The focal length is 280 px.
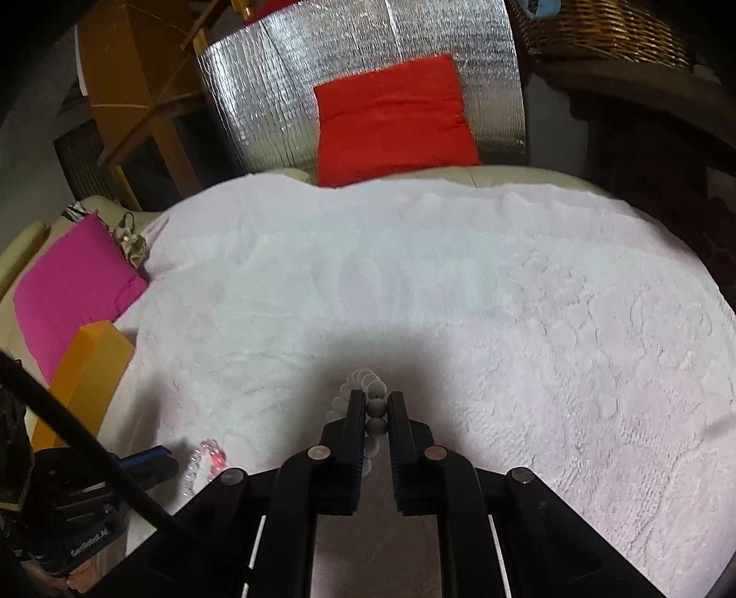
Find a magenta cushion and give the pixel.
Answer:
[74,285]

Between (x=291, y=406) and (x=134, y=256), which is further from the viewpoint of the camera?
(x=134, y=256)

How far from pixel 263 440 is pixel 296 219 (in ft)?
1.191

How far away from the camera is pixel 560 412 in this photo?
13.6 cm

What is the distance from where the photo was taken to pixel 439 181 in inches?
16.68

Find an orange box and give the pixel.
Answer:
(87, 373)

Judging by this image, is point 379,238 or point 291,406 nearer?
point 291,406

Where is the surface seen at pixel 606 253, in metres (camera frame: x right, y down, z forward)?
(0.241, -0.072, 0.209)

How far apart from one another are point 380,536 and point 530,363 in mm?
139

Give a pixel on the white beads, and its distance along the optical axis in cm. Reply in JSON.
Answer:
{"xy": [377, 411], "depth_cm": 11.8}

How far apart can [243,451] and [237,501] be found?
0.132 meters

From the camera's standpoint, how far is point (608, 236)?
223 millimetres

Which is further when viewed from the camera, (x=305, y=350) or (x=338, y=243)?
(x=338, y=243)

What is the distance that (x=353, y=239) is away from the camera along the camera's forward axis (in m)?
0.324

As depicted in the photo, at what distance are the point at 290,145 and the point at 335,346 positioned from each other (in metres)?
0.894

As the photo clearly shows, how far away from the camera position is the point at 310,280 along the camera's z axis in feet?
0.933

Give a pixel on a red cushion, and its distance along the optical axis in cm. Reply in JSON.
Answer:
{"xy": [391, 120], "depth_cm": 55.5}

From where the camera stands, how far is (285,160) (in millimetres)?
845

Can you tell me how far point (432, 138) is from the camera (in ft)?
1.778

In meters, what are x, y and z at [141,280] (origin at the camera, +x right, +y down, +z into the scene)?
(-0.526, -0.098, 0.482)

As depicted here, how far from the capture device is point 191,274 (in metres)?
0.431

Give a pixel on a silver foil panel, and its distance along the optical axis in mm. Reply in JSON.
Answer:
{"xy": [275, 92], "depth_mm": 643}
